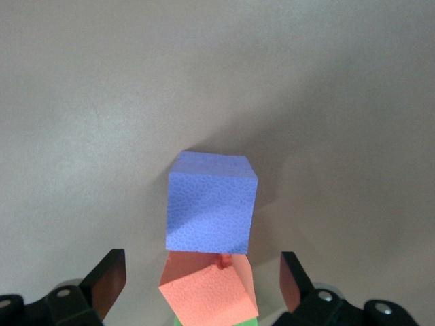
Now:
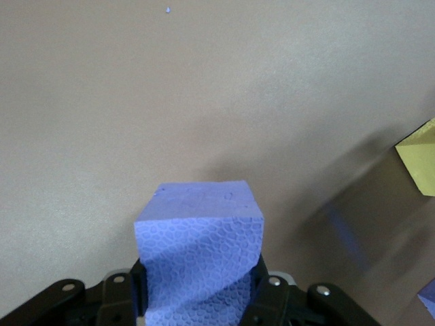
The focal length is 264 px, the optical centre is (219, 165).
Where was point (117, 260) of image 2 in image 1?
[188, 70]
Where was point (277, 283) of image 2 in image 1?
on the gripper
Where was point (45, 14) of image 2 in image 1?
out of view
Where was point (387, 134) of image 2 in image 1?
out of view
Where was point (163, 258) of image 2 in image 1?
moved
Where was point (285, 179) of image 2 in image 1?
out of view
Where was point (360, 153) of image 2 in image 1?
out of view
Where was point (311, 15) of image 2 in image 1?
out of view
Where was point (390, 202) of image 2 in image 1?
out of view
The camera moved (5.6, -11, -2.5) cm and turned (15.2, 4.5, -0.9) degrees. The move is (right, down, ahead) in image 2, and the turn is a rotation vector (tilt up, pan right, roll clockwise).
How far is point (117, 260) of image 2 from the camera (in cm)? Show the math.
Same point in image 1: (188, 70)
Lens distortion: small
With the camera's turn undone = (188, 70) rotated by (-15.2, -4.5, 0.9) degrees = (170, 143)
Parallax in y = 143 − 260 = -117 px
Pixels from centre = 143 − 165 = -22 px
Depth = (focal length × move down − pixels from centre × move ahead) / parallax = (264 × (-11) − (-22) × (-2.5)) / (-117) = (-2904 − 55) / (-117) = -2959 / (-117) = 25.3 cm
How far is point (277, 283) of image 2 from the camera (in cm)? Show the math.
Same point in image 1: it moves with the camera, so can't triangulate
Estimated depth ≈ 11.3 cm
